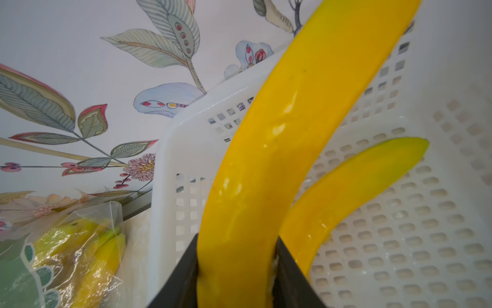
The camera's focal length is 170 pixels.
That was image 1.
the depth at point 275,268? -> 7.3cm
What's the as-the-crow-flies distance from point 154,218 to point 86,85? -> 11.2cm
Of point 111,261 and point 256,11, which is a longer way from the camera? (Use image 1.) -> point 111,261
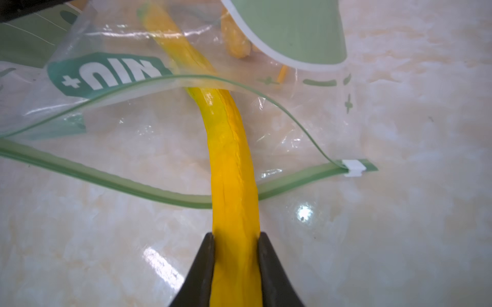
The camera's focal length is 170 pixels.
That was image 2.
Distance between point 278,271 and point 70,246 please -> 22.0cm
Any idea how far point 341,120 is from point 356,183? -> 5.5cm
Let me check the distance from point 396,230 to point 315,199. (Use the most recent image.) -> 5.7cm
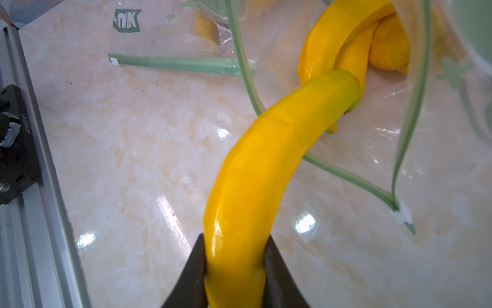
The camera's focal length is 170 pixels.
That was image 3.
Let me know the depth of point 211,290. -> 7.2cm
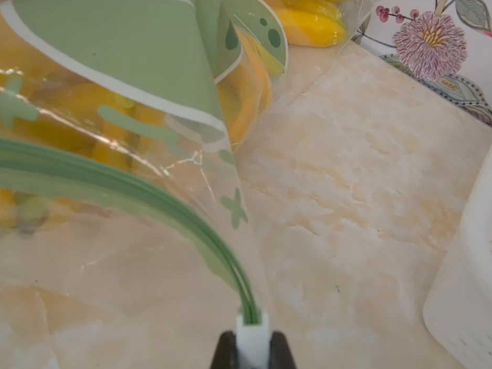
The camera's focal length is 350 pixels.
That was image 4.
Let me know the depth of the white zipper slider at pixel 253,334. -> 9.2cm
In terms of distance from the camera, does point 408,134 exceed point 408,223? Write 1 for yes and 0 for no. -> 1
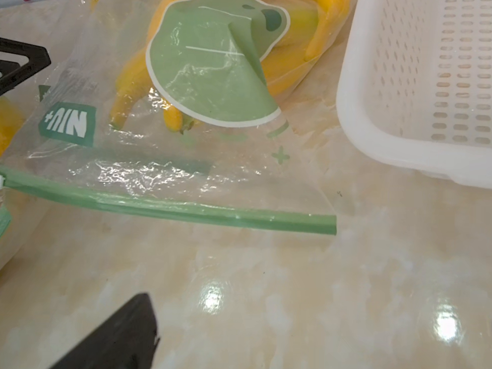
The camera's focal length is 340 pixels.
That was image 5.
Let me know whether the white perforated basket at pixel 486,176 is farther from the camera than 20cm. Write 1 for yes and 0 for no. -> 0
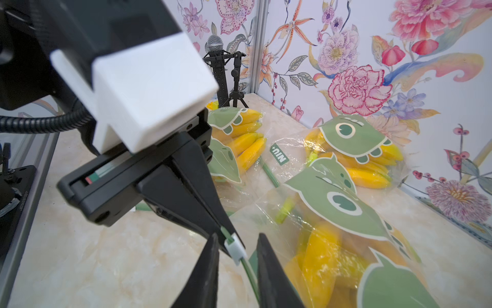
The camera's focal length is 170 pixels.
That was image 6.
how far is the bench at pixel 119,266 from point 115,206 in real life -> 23.7cm
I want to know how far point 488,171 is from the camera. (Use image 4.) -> 20.4cm
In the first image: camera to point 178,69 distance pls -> 15.0cm
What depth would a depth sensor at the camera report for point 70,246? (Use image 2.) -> 17.3cm
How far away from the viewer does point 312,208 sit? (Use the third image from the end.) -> 29.4cm
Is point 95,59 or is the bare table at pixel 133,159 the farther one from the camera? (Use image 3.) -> point 95,59
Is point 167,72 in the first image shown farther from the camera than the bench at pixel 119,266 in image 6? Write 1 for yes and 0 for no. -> 0
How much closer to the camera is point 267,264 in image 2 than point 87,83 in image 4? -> 6.8cm
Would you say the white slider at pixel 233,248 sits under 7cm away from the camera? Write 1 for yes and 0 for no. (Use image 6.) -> 0
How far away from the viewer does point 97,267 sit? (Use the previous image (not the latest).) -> 34.4cm
